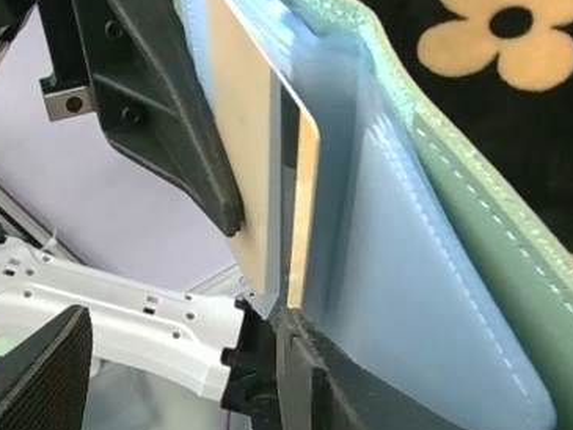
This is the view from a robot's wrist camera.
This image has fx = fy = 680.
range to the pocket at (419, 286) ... 116 millimetres
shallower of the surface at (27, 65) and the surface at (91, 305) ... the surface at (91, 305)
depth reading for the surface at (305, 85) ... 125 millimetres
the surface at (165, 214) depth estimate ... 789 millimetres
